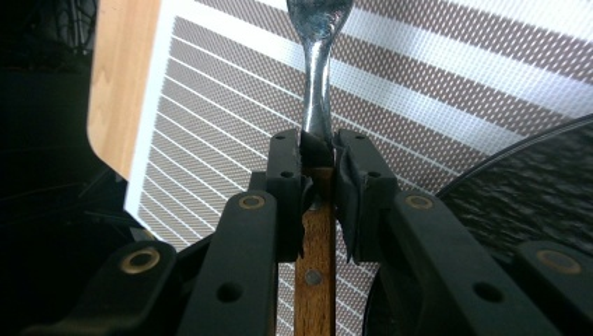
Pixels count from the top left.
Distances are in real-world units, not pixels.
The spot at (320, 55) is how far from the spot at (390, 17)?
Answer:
Roughly 2.1 inches.
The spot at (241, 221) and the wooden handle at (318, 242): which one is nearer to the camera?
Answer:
The spot at (241, 221).
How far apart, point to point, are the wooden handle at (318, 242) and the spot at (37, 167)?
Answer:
Roughly 48.8 inches.
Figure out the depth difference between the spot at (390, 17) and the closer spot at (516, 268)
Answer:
Roughly 2.5 inches.
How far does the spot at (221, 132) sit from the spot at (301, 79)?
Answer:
Roughly 2.4 inches.
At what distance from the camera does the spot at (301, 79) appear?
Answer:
Roughly 5.9 inches.
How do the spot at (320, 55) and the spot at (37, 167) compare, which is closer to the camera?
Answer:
The spot at (320, 55).
